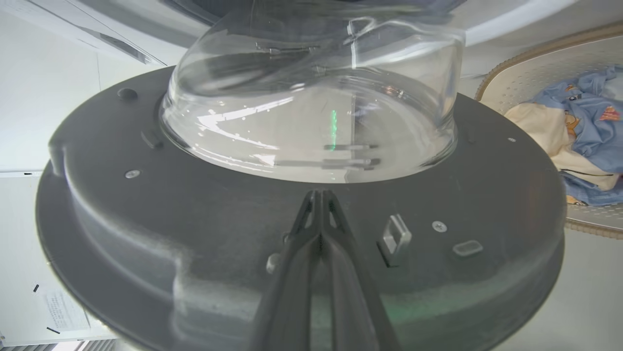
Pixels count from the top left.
Seen from the camera, of pixel (498, 79) and pixel (61, 88) the further one is pixel (61, 88).
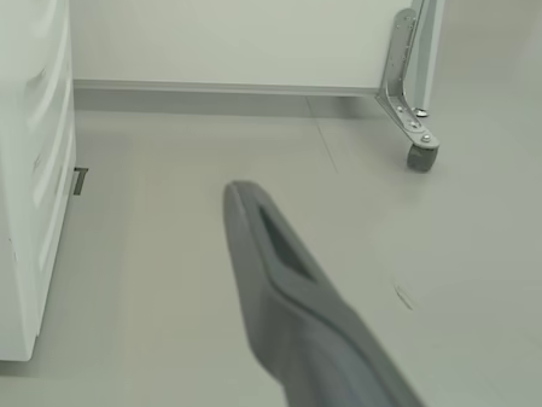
Seen from the camera, of pixel (266, 73) and pixel (147, 182) the further one is pixel (266, 73).
